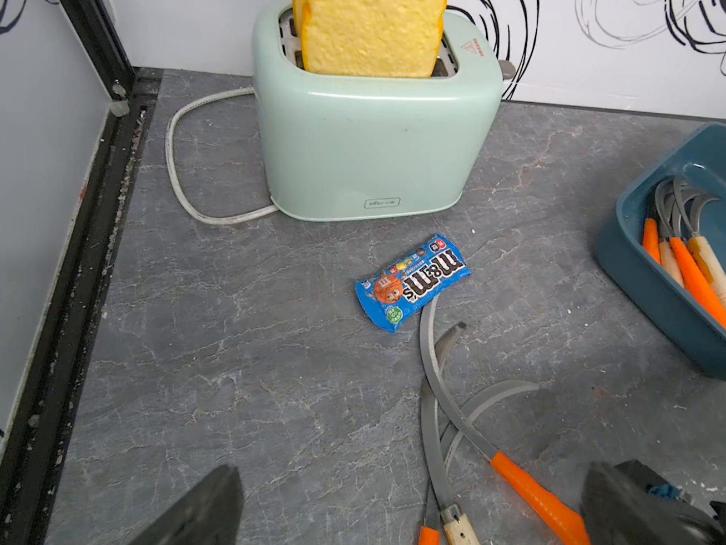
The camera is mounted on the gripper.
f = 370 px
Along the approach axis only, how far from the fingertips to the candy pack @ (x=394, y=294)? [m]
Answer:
around 0.266 metres
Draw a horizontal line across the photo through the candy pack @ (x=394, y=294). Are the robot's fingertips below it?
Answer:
yes
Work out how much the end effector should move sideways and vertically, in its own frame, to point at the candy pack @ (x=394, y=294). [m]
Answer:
0.017 metres to the left / 0.109 metres down
